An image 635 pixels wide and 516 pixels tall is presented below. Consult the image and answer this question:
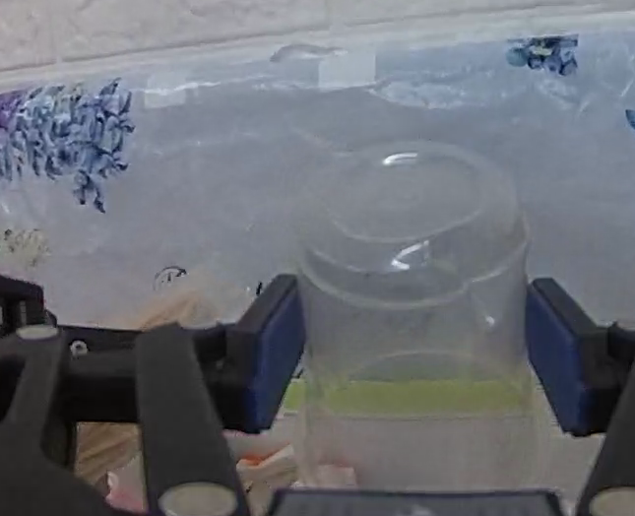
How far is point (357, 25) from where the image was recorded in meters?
0.348

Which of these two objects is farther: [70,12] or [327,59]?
[70,12]

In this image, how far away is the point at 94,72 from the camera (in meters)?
0.427

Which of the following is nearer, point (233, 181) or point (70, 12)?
point (233, 181)

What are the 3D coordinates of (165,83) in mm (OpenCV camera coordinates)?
(-84, -92, 385)

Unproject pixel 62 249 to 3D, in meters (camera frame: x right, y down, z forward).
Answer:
(-0.162, -0.001, 0.447)

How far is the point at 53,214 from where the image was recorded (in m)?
0.441

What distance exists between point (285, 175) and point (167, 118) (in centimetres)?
7.5

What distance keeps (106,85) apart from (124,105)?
2.3cm

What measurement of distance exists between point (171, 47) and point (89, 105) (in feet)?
0.200

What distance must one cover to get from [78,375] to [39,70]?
1.335 feet

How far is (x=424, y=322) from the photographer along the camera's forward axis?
12.8cm

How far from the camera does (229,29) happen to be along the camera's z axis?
14.91 inches

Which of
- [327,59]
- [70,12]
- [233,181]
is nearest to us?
[327,59]

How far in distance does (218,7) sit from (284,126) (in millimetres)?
82

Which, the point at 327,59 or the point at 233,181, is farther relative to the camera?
the point at 233,181

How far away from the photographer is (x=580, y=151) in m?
0.300

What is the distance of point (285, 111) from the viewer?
1.161 feet

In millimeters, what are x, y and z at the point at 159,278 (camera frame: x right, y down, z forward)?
(-91, 13, 420)

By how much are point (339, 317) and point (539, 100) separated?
0.209 m

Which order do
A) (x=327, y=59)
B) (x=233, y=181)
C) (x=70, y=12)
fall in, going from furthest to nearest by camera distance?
(x=70, y=12) > (x=233, y=181) > (x=327, y=59)

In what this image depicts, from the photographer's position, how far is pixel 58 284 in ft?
1.501

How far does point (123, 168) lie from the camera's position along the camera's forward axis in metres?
0.407
